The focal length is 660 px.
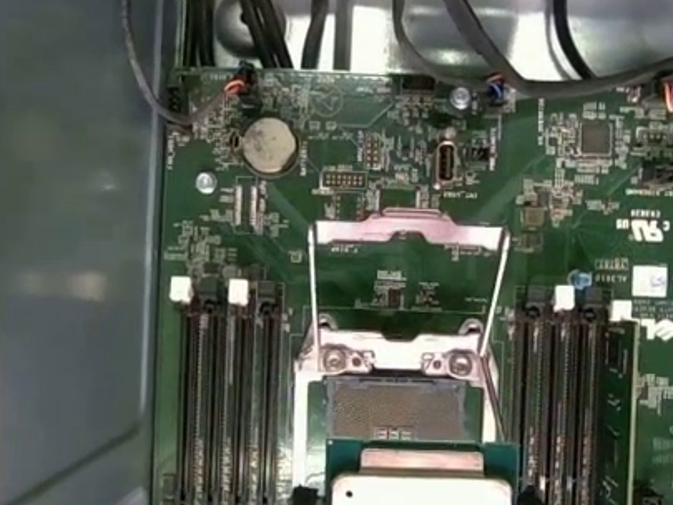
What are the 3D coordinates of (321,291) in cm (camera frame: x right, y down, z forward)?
(-0.5, 1.5, 24.7)

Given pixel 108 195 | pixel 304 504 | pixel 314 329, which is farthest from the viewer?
pixel 314 329

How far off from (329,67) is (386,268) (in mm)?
84

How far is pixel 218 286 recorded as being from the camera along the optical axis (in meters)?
0.235

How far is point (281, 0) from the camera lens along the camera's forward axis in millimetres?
269

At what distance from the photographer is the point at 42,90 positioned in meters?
0.158

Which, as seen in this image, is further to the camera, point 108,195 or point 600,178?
point 600,178

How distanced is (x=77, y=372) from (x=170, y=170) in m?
0.091

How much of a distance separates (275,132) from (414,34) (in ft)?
0.230

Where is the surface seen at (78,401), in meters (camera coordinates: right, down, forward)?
(-0.074, 0.043, 0.191)

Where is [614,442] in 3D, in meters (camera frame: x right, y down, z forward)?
(0.097, 0.066, 0.221)

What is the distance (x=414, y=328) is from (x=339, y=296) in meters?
0.030

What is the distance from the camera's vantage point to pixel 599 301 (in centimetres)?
22.4

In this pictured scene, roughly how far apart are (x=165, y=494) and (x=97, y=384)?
0.216 ft

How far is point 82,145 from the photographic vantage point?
18.5 centimetres

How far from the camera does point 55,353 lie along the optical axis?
0.578 ft

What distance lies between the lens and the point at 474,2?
26.2 cm

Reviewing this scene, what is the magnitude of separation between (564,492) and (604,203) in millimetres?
109

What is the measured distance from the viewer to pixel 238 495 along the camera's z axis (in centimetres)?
24.4

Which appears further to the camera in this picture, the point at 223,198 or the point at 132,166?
the point at 223,198

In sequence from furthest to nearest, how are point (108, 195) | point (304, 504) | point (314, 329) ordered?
point (314, 329) > point (108, 195) > point (304, 504)

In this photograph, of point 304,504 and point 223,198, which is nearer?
point 304,504

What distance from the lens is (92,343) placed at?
0.652 feet
